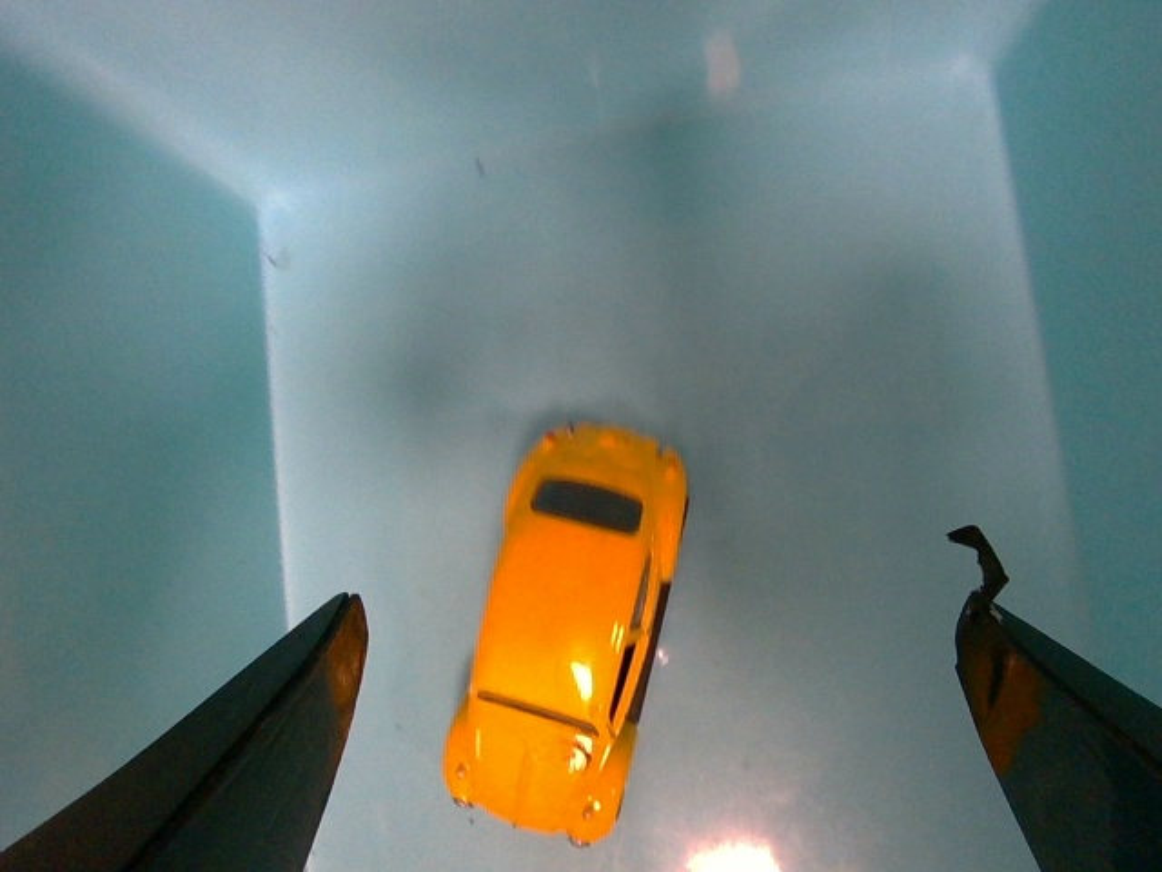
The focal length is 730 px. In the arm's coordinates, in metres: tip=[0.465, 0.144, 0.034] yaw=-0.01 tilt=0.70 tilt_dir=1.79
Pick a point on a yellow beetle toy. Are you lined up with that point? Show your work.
Yellow beetle toy: pixel (567, 636)
Spot straight below the gripper: (665, 585)
Error right in the image ≈ -0.021 m
Error up in the image ≈ -0.011 m
Image right, in the arm's axes = (cos(yaw), sin(yaw)) = (cos(-0.01), sin(-0.01)) = (1.000, -0.010)
Image up, in the arm's axes = (-sin(yaw), cos(yaw)) = (0.010, 1.000)
Move = error right * image right + error up * image up = -0.021 * (1.000, -0.010) + (-0.011) * (0.010, 1.000) = (-0.021, -0.011) m
Target = tip + move = (0.465, 0.144) + (-0.021, -0.011) = (0.444, 0.133) m
Distance to move = sqrt((-0.021)^2 + (-0.011)^2) = 0.024 m
Lined up (within 0.02 m)? 0.024 >= 0.02, so no
